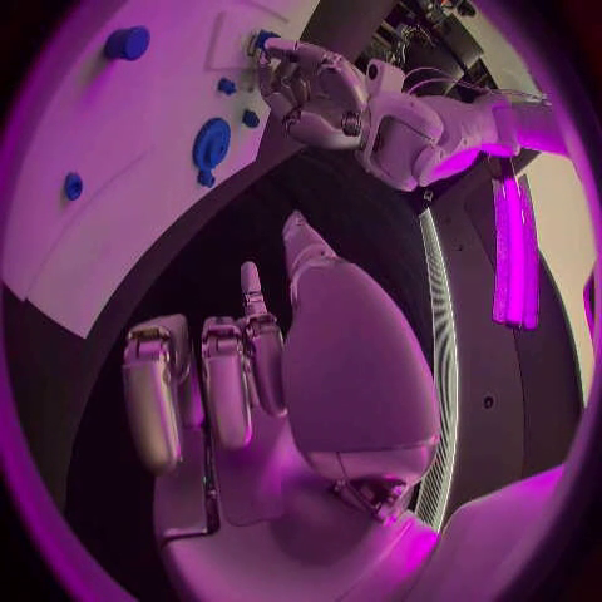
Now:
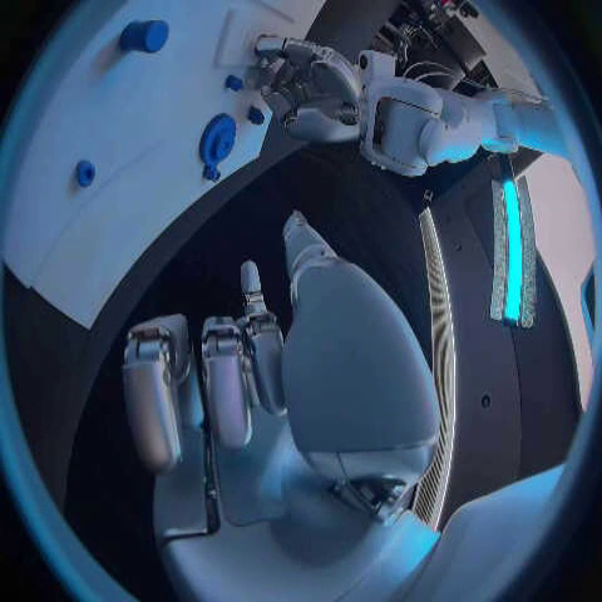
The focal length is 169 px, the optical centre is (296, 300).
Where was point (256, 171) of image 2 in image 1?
[253, 174]
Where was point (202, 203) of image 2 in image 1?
[198, 208]
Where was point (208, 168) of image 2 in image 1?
[203, 173]
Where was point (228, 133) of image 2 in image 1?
[223, 137]
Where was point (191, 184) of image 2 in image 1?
[185, 190]
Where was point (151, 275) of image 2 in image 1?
[148, 280]
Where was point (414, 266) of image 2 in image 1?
[414, 266]
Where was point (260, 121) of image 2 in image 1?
[255, 124]
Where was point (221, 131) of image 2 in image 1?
[215, 135]
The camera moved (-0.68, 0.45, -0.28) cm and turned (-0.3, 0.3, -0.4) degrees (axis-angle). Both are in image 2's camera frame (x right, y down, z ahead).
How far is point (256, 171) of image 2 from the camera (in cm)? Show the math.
Same point in image 1: (253, 174)
Lens distortion: too large to triangulate
Depth ≈ 37.4 cm
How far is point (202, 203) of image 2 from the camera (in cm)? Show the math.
Same point in image 1: (198, 208)
Lens distortion: too large to triangulate
Depth ≈ 26.2 cm
